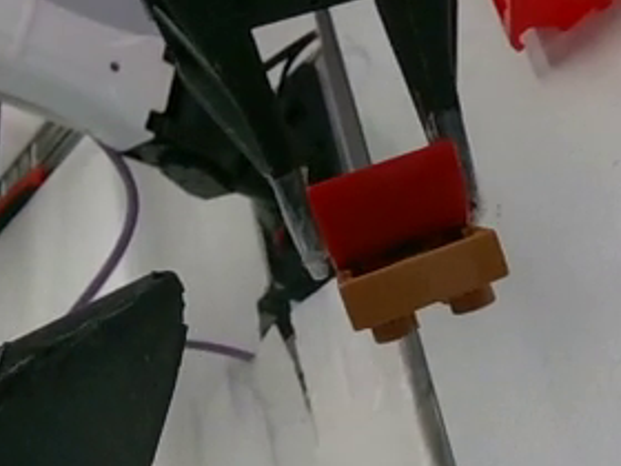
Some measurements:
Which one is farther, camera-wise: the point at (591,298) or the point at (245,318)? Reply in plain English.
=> the point at (245,318)
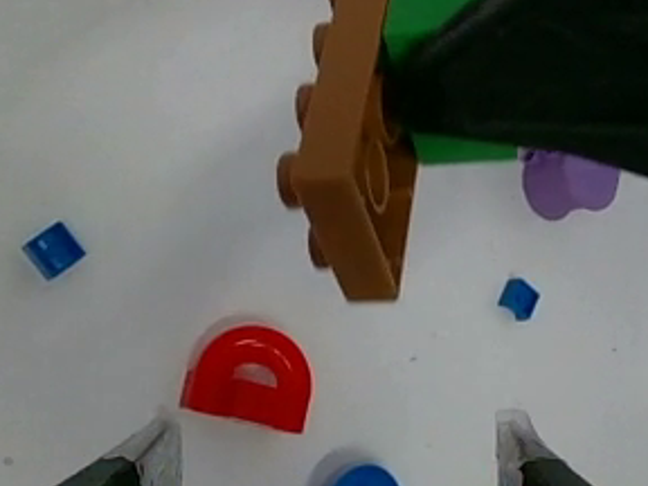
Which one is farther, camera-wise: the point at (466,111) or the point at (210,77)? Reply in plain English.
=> the point at (210,77)
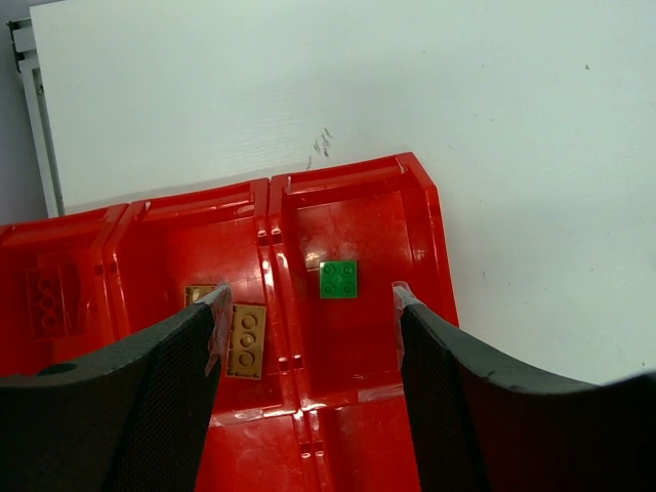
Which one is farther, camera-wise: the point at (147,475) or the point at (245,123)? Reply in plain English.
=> the point at (245,123)
